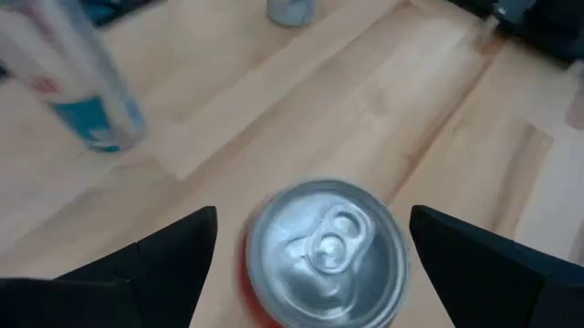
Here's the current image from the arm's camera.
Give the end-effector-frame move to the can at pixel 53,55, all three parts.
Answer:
left: 13.9 cm, then up: 5.6 cm, then forward: 7.5 cm
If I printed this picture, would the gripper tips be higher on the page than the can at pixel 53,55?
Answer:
no
